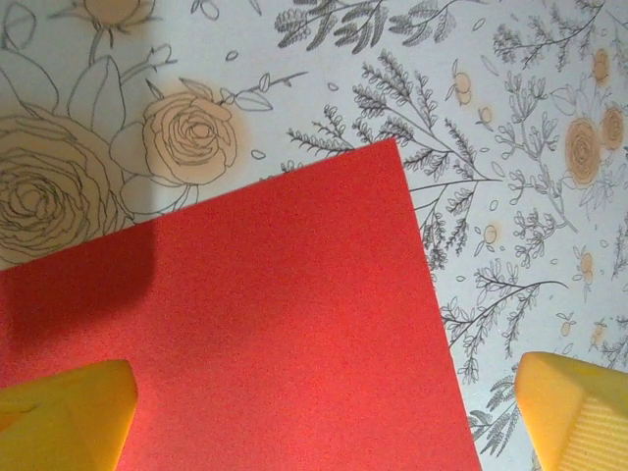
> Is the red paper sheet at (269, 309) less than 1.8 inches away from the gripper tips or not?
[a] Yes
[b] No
[a]
